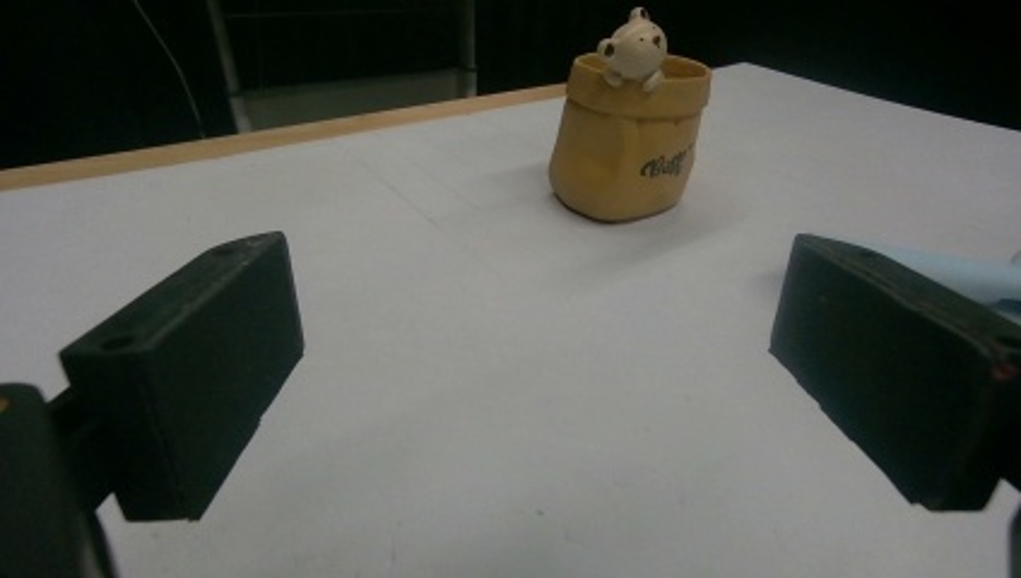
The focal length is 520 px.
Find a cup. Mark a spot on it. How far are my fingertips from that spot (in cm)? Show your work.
Where the fingertips would meet: at (534, 267), depth ≈ 10.8 cm
Cup: at (629, 138), depth ≈ 26.7 cm
Ahead = object depth − fingertip depth = 26.7 − 10.8 = 15.9 cm
Right of the fingertips ≈ 5.5 cm
Down from the fingertips ≈ -7.3 cm
Total distance = √(ahead² + right² + down²) = √(15.9² + 5.5² + (-7.3)²) = 18.3 cm
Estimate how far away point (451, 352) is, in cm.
20.3
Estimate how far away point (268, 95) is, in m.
1.52
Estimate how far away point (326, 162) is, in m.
0.35
